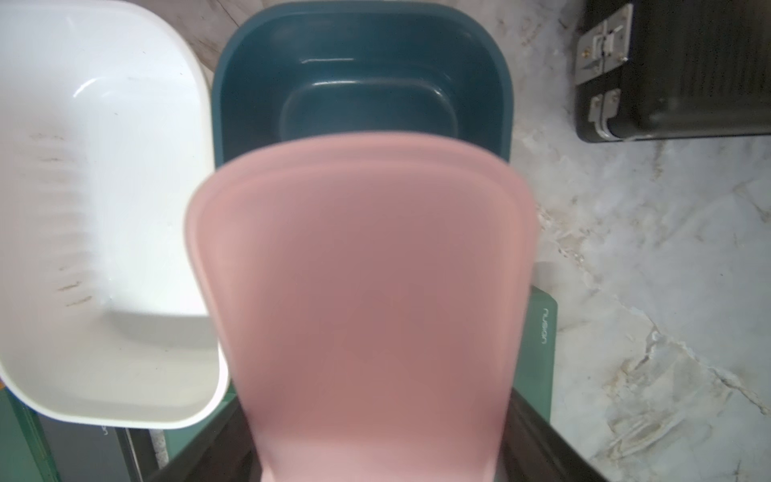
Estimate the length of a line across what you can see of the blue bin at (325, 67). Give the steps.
Real span ≈ 15.6 cm
Edge pixels: (213, 85), (510, 79)
Span in the image = sqrt((510 - 213)^2 + (85 - 79)^2) = 297 px
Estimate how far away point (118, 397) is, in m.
0.202
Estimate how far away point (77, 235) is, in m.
0.220
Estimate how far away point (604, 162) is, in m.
0.211
